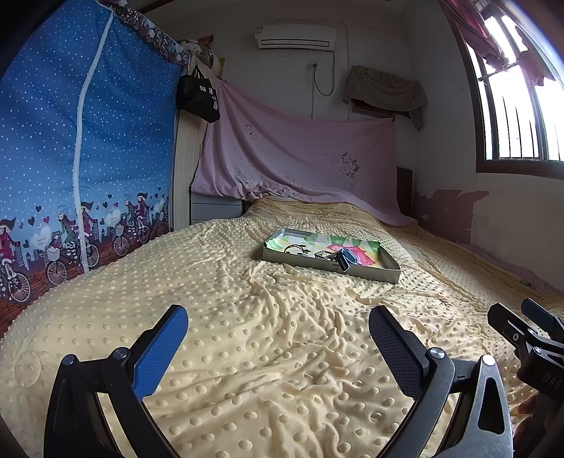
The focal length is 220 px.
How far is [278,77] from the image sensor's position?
165.2cm

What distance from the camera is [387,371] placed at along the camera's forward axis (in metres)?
0.185

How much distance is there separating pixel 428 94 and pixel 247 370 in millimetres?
2315

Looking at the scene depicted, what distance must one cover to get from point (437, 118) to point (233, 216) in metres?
1.919

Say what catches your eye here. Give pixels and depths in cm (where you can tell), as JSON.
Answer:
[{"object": "blue fabric wardrobe", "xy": [81, 158]}, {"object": "shallow grey box lid", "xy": [374, 274], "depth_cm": 47.4}, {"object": "dark blue hair clip", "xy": [344, 260], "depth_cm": 45.7}, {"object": "pink sheet", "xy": [299, 158], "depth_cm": 175.6}, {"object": "yellow bedspread", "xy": [247, 317], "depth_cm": 28.3}]

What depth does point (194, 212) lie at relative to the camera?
159.1 centimetres

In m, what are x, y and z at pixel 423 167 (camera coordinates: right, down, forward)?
(1.320, -0.715, 1.559)

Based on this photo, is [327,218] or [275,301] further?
[327,218]

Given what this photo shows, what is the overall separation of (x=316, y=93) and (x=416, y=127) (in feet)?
3.311

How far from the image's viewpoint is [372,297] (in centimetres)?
41.7

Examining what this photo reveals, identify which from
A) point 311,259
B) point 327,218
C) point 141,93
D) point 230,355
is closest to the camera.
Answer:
point 230,355

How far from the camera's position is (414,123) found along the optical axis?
1.520 m

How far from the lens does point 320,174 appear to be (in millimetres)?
1759

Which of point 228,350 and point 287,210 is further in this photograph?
point 287,210

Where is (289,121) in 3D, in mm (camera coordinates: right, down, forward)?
(101, -1120, 1727)

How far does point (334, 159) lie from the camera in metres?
1.745

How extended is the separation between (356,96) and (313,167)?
2.666ft

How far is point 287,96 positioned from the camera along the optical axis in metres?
1.697
